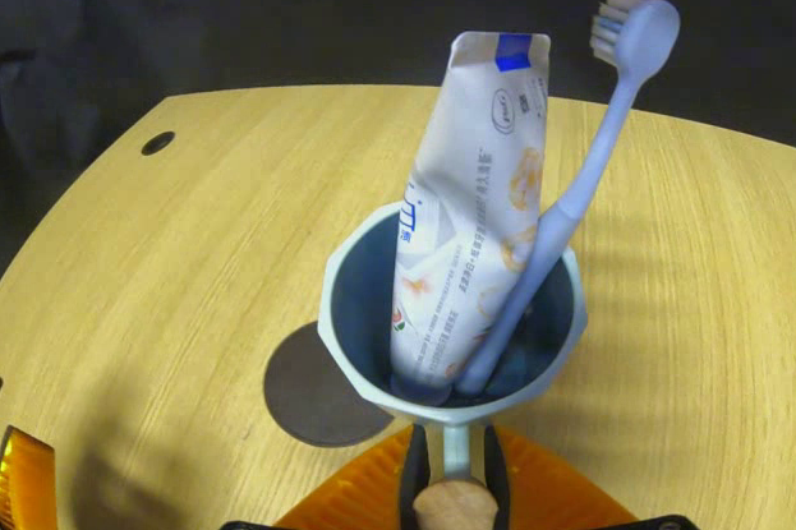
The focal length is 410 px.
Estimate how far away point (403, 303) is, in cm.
12.4
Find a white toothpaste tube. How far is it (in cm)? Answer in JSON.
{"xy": [470, 211], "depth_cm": 10.1}
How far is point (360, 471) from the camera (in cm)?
10.6
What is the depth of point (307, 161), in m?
0.363
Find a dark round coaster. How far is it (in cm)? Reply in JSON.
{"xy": [322, 411], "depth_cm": 21.5}
